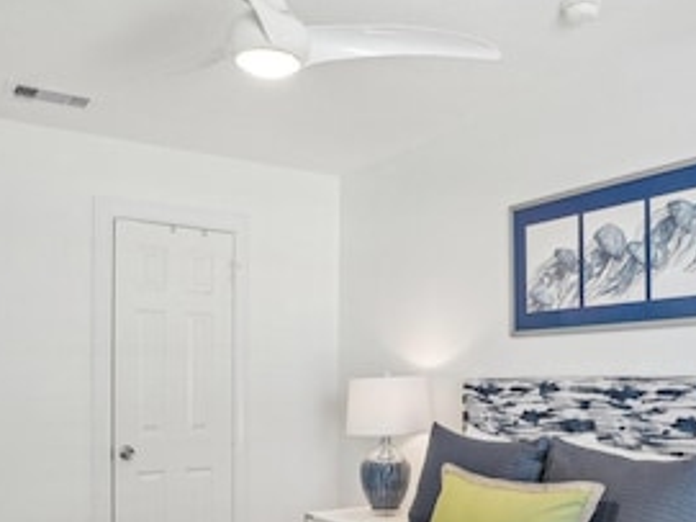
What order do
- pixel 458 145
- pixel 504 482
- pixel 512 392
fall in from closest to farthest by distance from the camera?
pixel 504 482
pixel 512 392
pixel 458 145

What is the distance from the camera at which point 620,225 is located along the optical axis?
117 inches

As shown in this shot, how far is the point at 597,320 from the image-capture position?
9.85 feet

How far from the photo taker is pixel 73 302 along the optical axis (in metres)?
3.94

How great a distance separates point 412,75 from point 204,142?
52.8 inches

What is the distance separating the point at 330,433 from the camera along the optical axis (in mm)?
4576

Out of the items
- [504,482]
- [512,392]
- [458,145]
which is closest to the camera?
[504,482]

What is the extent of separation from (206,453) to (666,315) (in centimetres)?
253

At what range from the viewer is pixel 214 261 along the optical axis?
4.36 meters

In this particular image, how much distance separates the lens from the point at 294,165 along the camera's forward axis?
15.1ft

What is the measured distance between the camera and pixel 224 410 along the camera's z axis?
14.1ft

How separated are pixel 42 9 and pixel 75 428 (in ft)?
6.39

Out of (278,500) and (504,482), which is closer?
(504,482)

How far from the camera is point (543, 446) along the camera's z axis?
105 inches

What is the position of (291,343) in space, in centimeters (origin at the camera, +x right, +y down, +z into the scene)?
(-31, 48, 454)

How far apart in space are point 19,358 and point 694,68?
10.1ft

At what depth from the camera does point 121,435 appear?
3.97 meters

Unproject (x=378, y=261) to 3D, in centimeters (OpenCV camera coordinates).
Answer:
(18, 1, 436)

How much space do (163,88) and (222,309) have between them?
1.30 meters

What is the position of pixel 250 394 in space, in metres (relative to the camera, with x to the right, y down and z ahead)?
(-0.53, 0.75, 4.36)

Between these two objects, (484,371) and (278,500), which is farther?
(278,500)

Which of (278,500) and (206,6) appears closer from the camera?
(206,6)

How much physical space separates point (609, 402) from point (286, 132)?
2.07 meters
